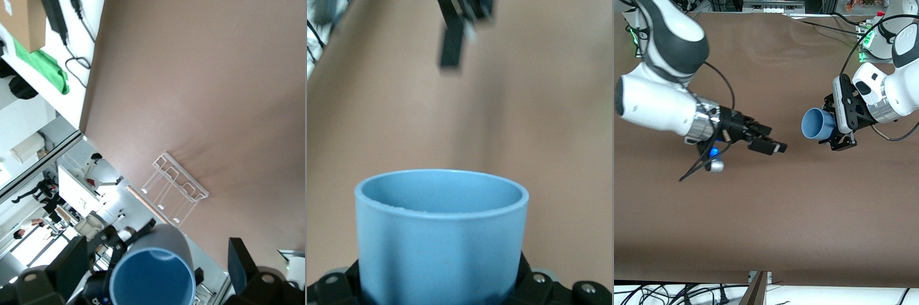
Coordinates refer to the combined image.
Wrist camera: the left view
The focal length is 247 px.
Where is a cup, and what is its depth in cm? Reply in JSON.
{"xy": [152, 269], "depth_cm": 26.1}
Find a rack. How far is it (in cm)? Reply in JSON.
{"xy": [178, 187], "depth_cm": 101.5}
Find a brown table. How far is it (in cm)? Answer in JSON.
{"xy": [258, 95], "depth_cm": 51.6}
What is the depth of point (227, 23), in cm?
45.3
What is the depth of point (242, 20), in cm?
43.4
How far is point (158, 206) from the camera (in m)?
1.268
